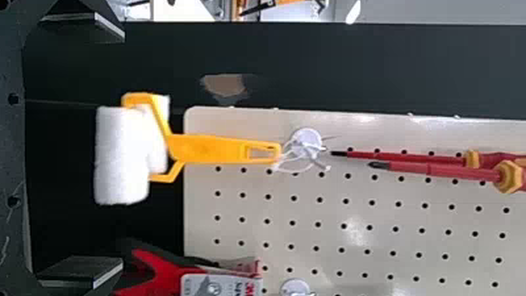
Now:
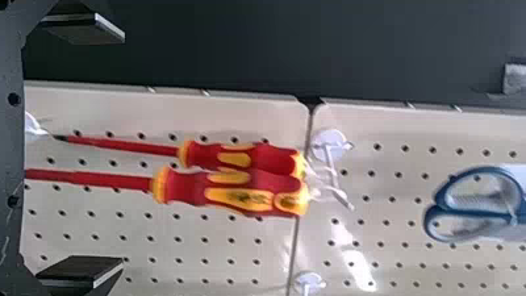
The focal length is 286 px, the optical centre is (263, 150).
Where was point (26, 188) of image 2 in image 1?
[294, 199]
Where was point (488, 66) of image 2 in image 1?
out of view
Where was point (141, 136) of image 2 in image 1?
[404, 152]
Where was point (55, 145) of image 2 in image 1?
[331, 160]
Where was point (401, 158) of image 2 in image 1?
out of view
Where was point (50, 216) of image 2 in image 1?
[307, 227]
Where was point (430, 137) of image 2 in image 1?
out of view
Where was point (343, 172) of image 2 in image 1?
out of view
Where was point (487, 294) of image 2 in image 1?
out of view
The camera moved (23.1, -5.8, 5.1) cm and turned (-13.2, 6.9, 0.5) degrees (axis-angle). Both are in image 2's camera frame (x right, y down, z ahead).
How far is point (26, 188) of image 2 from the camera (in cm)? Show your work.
In image 1: (294, 199)
Lens distortion: small
With the camera's turn undone = (294, 199) rotated by (13.2, -6.9, -0.5) degrees = (259, 132)
Disparity in x = 259 - 26 = 233 px
Pixels from centre = 259 - 263 = -4 px
Depth = (focal length * move right - pixels from centre * move ahead) / disparity = (286 * 23.1 - (-4) * 5.1) / 233 = (6606.6 - (-20.4)) / 233 = 6627 / 233 = 28.4 cm
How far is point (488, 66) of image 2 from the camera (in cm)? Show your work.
In image 1: out of view, so can't triangulate
Depth by eye: about 28.5 cm
